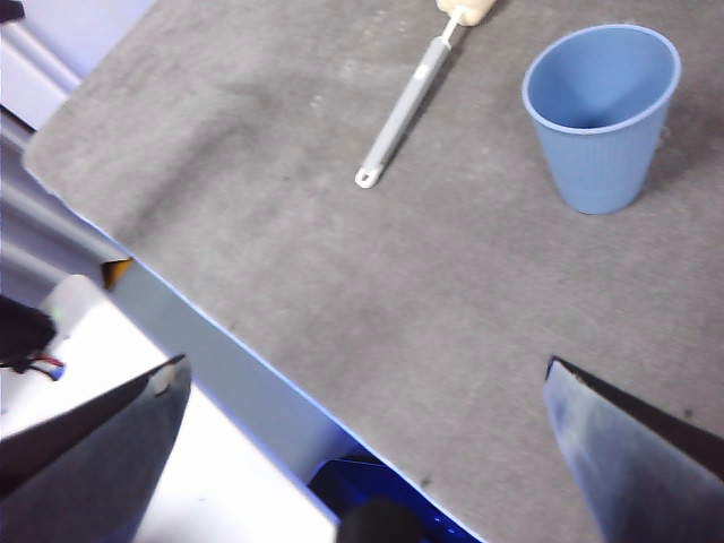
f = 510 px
Is the point at (x=309, y=394) or is the cup brush at (x=407, y=108) the farther one from the camera?
The cup brush at (x=407, y=108).
Find the distance between the point at (x=439, y=97) and the camera. [mm] No need to be exact. Say it as you would aloud.
Four hundred eighty-two millimetres.
What is the depth value of the point at (x=198, y=23)? [mm] No need to be exact. Say it as you would aloud.
Seven hundred twenty-four millimetres.
